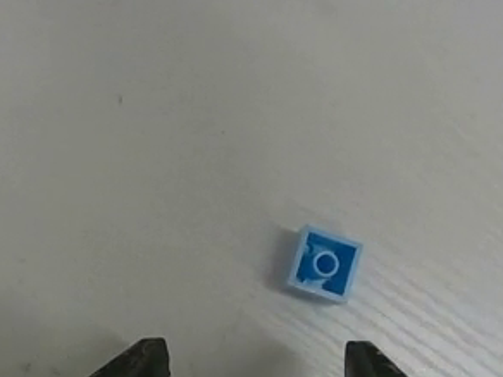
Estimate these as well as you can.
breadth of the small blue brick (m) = 0.016
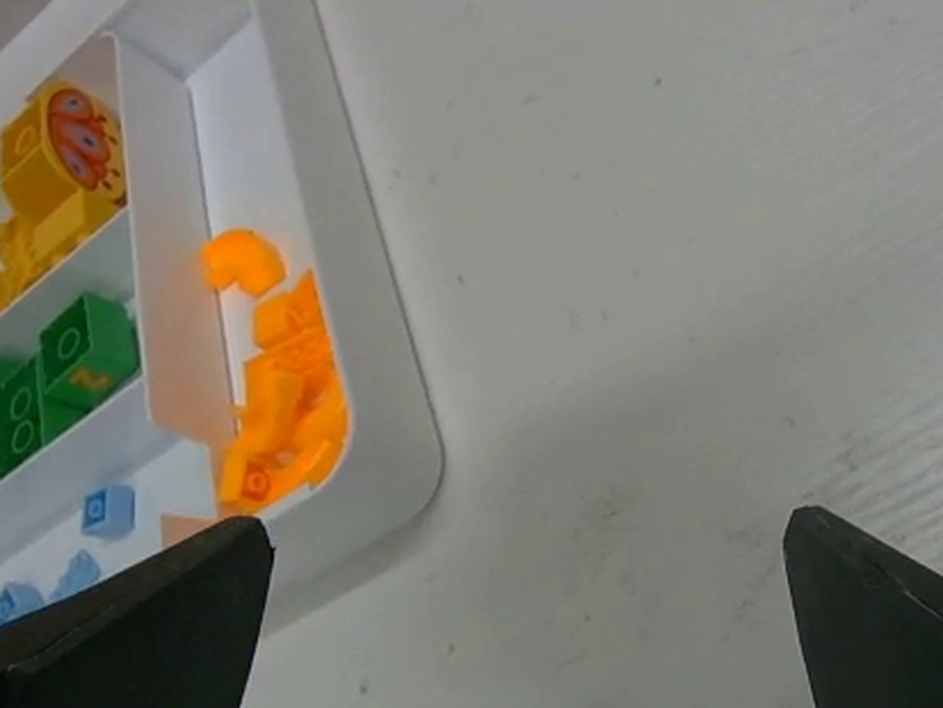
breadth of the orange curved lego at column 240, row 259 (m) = 0.023
